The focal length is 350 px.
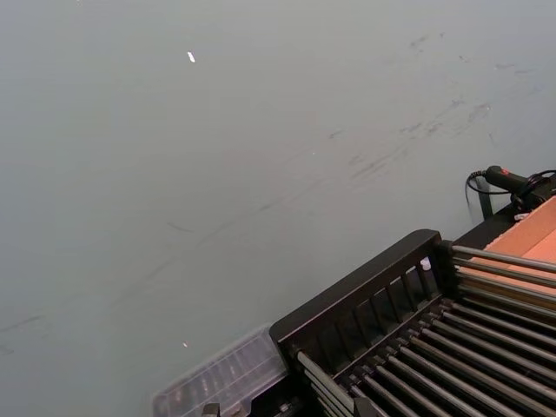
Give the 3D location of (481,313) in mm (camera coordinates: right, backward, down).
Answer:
(220, -375, 115)

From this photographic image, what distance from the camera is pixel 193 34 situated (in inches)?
14.49

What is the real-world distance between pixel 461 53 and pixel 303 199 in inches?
13.36

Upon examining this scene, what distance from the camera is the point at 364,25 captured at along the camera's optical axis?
44.1cm

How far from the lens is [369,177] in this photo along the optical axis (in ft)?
1.704

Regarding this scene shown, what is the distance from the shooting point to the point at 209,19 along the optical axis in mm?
367

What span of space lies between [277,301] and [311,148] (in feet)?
0.751

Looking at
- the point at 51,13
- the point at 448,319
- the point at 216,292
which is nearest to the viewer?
the point at 51,13

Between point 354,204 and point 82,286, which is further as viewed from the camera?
point 354,204

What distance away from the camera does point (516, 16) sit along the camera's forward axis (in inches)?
21.55

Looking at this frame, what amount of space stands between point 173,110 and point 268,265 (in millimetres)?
241

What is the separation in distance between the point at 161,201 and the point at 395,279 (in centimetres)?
29.6

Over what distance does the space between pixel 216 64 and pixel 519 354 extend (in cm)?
42.5

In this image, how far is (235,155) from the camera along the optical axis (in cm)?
43.4

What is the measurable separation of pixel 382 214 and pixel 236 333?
0.288 metres

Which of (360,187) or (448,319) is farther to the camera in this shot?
(360,187)

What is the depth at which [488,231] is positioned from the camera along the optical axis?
567 mm

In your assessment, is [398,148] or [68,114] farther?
[398,148]

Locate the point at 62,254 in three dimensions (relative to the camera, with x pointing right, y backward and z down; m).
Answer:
(-0.257, -0.401, 0.053)

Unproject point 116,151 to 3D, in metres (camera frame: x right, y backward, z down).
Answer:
(-0.185, -0.388, -0.065)

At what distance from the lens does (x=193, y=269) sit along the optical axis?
456 millimetres

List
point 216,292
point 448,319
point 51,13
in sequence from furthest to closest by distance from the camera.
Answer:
point 216,292 → point 448,319 → point 51,13

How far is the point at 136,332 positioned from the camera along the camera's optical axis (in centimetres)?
45.3
